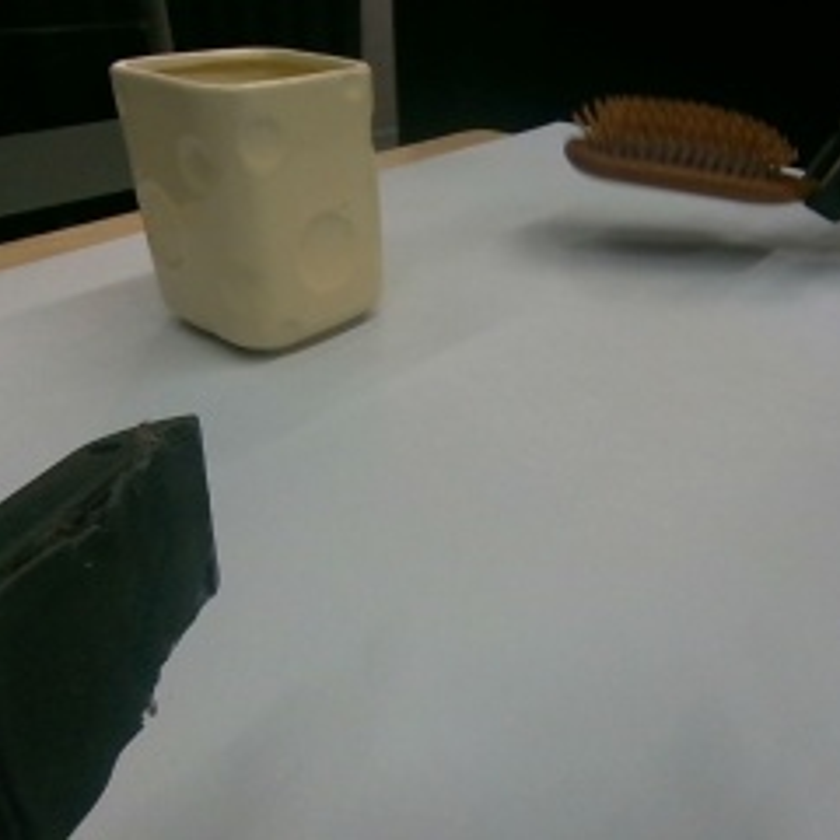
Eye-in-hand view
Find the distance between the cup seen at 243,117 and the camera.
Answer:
27.2 cm.
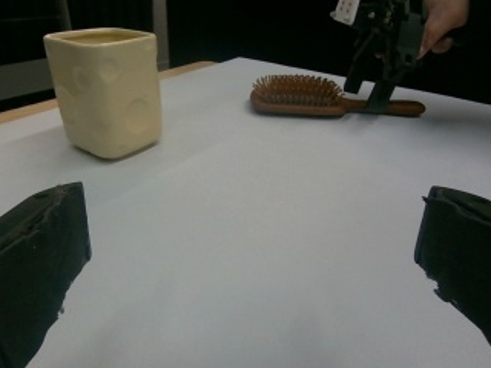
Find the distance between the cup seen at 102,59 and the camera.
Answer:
27.6 cm.
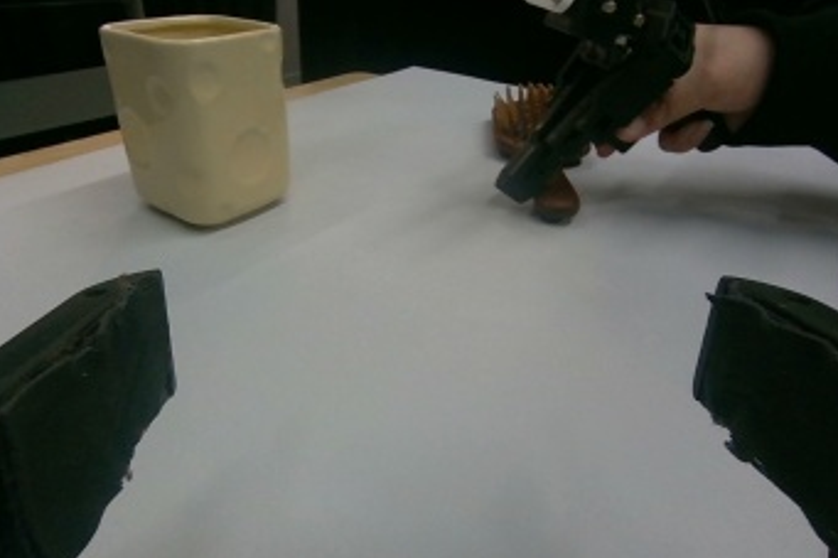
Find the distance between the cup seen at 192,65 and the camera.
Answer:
27.4 cm.
